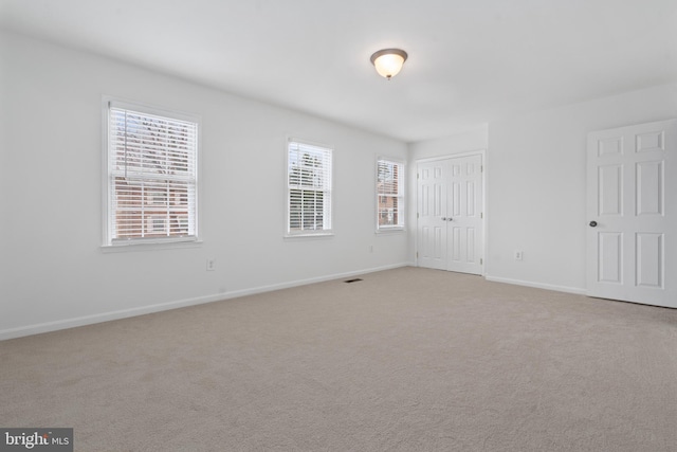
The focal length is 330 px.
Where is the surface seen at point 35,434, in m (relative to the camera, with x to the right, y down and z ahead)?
(-1.47, 1.01, 1.58)

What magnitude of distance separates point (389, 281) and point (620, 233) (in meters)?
3.08

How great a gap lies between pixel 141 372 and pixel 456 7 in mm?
3457

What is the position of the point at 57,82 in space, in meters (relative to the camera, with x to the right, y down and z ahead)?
(-2.57, -1.32, 2.99)

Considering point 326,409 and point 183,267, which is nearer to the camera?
point 326,409

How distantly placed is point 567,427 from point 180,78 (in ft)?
14.8

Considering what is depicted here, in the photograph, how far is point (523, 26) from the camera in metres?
2.69

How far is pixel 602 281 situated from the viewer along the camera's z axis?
166 inches

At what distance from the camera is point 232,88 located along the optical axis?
157 inches

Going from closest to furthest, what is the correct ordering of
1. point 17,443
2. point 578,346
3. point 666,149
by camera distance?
1. point 17,443
2. point 578,346
3. point 666,149

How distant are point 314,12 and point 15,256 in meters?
3.24

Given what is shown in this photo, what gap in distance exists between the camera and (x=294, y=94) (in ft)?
13.9

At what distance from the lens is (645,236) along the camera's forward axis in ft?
12.8

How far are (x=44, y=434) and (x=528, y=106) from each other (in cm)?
581

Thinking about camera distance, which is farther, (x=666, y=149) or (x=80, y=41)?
(x=666, y=149)

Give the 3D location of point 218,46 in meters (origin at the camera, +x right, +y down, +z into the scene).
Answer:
(-1.11, -1.66, 3.00)

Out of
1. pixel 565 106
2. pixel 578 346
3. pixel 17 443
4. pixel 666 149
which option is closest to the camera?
pixel 17 443

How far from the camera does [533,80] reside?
3764mm

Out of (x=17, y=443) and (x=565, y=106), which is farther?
(x=565, y=106)

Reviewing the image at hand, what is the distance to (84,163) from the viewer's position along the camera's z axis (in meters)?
3.12

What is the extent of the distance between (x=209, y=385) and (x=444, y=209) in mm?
5398

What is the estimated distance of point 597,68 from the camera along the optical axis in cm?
345

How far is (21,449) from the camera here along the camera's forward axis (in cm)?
151
